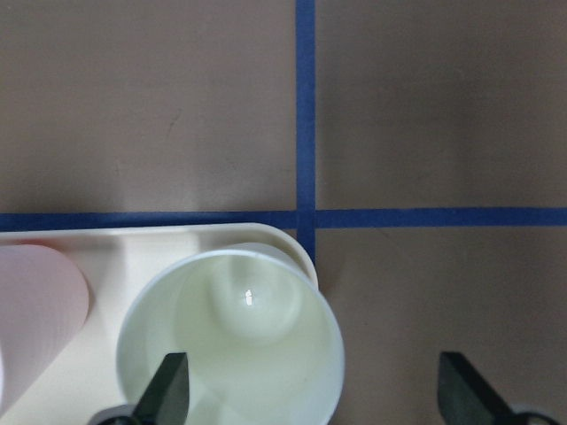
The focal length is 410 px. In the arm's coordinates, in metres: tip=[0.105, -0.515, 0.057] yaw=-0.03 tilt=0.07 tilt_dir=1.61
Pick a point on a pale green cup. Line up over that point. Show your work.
Pale green cup: at (240, 344)
Spot straight below the gripper: (311, 321)
Error right in the image ≈ -0.039 m
Error up in the image ≈ -0.015 m
Image right, in the arm's axes = (cos(yaw), sin(yaw)) = (cos(-0.03), sin(-0.03)) = (1.000, -0.030)
Image up, in the arm's axes = (-sin(yaw), cos(yaw)) = (0.030, 1.000)
Move = error right × image right + error up × image up = -0.039 × (1.000, -0.030) + (-0.015) × (0.030, 1.000) = (-0.039, -0.014) m
Target = tip + move = (0.105, -0.515) + (-0.039, -0.014) = (0.066, -0.529) m
Length of the move = √((-0.039)² + (-0.014)²) = 0.041 m
Already lined up (within 0.02 m)? 0.041 ≥ 0.02, so no
